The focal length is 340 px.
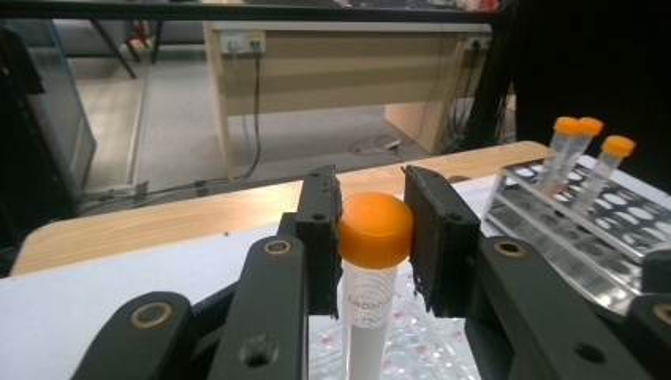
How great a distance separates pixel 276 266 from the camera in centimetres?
6.5

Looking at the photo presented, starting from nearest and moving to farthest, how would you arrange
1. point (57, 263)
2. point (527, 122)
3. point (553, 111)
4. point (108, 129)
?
1. point (57, 263)
2. point (553, 111)
3. point (527, 122)
4. point (108, 129)

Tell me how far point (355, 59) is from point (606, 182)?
1332 mm

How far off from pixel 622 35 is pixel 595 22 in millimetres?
98

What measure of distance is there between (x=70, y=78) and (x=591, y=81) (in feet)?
6.818

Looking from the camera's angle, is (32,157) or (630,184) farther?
(32,157)

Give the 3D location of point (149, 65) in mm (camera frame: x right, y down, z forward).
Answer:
(-1777, -1189, 3271)

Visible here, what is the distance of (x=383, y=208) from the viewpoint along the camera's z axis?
0.329 feet

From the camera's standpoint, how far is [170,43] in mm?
3452

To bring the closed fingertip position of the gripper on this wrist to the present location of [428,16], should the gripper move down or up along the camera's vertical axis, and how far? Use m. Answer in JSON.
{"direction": "up", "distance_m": 0.614}

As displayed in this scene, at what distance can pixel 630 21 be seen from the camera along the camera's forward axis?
1000mm

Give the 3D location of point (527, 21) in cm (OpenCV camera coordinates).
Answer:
(74.3, -64.9, 131.3)

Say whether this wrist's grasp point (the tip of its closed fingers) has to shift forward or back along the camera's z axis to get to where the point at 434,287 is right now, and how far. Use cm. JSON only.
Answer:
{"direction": "back", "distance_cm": 3.1}

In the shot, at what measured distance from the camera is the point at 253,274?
62 millimetres

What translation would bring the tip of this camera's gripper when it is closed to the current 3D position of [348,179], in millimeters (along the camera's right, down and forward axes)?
(11, -17, 396)

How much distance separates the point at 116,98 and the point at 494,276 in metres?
3.023

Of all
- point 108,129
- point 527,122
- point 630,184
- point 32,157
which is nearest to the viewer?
point 630,184

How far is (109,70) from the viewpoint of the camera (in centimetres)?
305.3

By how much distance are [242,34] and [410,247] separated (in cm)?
142.3

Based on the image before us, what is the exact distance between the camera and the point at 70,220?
391mm

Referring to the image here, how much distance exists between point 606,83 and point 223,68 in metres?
1.355

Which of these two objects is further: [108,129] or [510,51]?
[108,129]

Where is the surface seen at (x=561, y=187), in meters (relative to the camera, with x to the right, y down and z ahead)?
(0.228, -0.002, 0.344)

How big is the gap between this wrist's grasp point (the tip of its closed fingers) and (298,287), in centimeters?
5.7

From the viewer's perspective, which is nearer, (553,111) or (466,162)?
(466,162)

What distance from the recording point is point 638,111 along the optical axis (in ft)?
3.353

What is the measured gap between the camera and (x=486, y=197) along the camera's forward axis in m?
0.450
